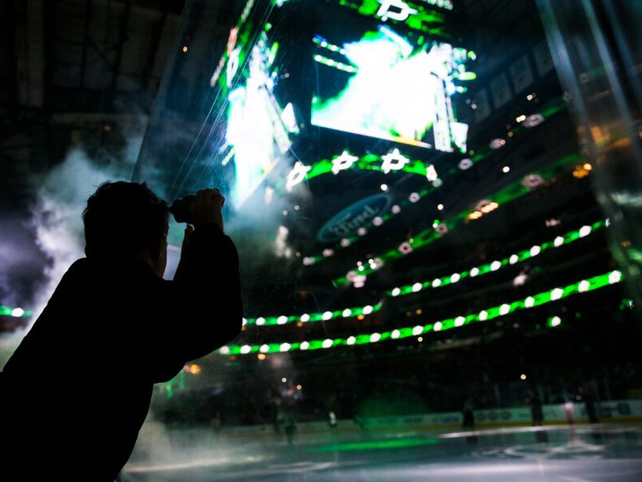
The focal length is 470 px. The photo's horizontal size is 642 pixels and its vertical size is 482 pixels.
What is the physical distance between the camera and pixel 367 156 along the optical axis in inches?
163

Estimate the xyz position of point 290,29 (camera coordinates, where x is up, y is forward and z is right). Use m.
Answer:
(1.14, 2.54, -0.17)

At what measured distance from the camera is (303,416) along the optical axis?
54.9 ft

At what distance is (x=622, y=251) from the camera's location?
1461mm

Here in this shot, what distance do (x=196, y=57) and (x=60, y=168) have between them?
3.01 m

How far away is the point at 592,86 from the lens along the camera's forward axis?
63.7 inches

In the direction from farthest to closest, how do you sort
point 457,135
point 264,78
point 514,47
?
1. point 514,47
2. point 457,135
3. point 264,78

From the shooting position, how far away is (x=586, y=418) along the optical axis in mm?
12550

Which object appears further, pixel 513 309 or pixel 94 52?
pixel 513 309

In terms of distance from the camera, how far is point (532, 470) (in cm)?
558

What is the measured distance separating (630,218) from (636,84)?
0.42m

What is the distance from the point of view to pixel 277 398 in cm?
471

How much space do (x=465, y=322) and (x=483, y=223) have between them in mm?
4388

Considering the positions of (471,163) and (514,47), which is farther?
(471,163)

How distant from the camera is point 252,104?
8.11 feet

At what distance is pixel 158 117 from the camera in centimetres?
403

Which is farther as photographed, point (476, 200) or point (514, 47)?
point (476, 200)

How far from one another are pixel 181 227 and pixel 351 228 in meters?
4.07

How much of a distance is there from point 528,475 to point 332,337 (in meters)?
3.43

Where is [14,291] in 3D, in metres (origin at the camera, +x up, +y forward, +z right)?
(-0.46, 4.25, -2.79)

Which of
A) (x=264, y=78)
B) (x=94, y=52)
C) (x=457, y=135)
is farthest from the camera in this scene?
(x=94, y=52)

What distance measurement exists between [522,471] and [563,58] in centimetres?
529

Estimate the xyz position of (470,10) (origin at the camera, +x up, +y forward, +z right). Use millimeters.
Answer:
(2914, 5960, 1888)
